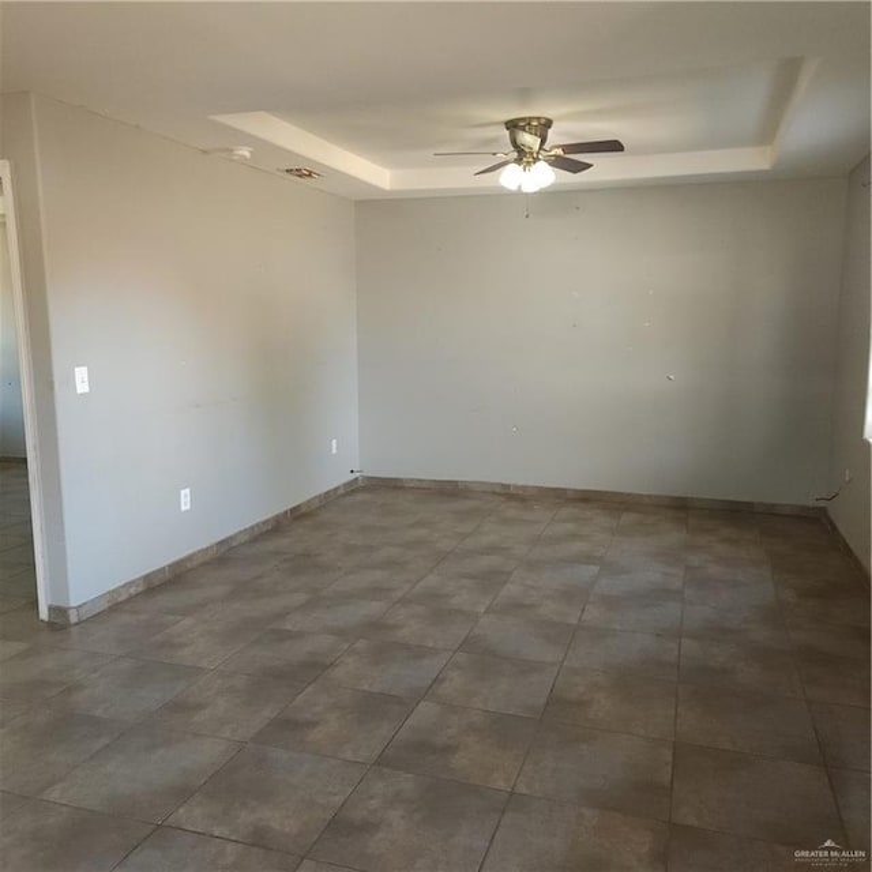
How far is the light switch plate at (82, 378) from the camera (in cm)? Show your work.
Opposite edges: (80, 366), (83, 394)
True size: about 13.4 cm
Size in pixels = sqrt((83 - 80)^2 + (394 - 366)^2) = 28 px
Focal length: about 740 px
Depth = focal length * true size / size in pixels = 740 * 13.4 / 28 = 354.1 cm
